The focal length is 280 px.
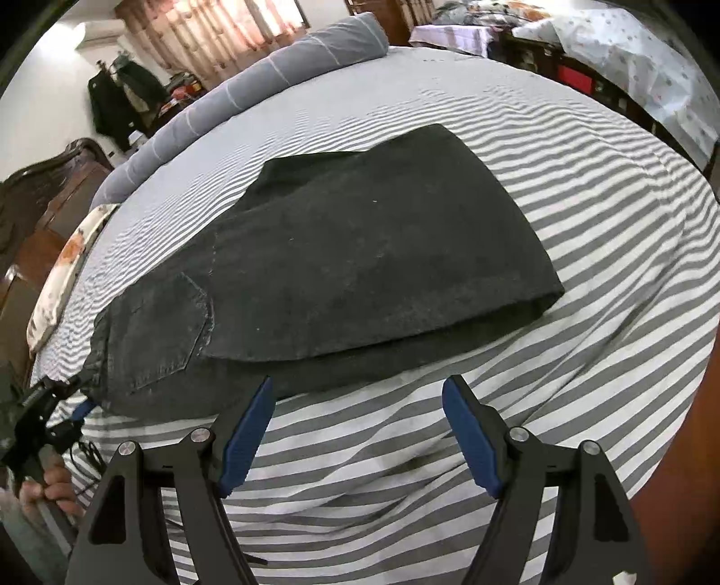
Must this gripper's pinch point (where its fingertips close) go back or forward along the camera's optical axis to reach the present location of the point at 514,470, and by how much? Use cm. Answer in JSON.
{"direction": "back", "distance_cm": 7.1}

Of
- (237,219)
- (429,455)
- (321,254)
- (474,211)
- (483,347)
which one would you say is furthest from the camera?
(237,219)

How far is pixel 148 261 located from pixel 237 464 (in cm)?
40.5

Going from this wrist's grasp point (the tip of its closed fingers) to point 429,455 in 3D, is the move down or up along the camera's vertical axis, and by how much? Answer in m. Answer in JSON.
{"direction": "down", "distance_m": 0.040}

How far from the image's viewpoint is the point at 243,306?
0.210 meters

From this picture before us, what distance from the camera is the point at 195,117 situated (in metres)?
0.725

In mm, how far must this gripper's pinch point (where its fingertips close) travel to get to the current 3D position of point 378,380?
35

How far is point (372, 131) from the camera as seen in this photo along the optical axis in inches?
12.03

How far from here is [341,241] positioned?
0.209 metres

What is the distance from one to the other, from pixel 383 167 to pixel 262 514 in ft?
0.932

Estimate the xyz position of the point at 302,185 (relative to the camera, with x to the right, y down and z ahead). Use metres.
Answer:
(-0.058, -0.123, 0.261)

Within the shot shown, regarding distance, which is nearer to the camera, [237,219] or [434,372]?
[434,372]

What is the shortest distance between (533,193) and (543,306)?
10.8 cm

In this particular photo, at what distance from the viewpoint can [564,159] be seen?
194 millimetres

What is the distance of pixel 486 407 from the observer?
85 millimetres

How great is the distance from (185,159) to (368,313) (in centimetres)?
85.9

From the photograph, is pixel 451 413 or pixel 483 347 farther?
pixel 483 347

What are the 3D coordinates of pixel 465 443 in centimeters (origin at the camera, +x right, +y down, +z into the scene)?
(3.7, 4.8, 8.2)

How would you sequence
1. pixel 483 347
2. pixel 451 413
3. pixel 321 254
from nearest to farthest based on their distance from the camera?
pixel 451 413 → pixel 483 347 → pixel 321 254

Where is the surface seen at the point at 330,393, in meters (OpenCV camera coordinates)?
(-0.017, 0.055, 0.166)

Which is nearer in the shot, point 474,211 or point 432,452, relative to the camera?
point 432,452

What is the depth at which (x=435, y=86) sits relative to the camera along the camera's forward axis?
0.371m

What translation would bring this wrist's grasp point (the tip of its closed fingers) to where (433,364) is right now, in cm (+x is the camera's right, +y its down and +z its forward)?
(4.2, -0.2, 2.5)

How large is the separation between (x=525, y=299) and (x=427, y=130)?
0.193m

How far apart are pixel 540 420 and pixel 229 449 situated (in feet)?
0.451

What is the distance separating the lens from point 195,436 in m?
0.068

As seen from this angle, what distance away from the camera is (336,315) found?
181 millimetres
